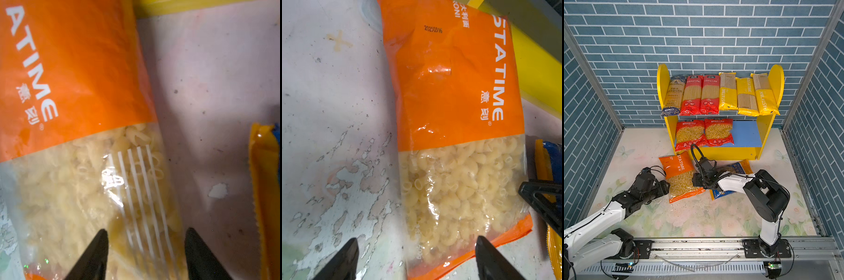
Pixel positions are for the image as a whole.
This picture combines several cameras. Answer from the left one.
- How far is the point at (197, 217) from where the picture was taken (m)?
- 0.107 m
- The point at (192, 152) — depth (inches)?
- 4.4 in
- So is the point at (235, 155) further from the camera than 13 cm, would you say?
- no
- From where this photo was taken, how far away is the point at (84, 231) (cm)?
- 10.7 cm
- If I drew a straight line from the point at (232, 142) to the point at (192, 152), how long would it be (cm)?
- 2.5 cm
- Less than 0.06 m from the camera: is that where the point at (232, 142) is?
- no
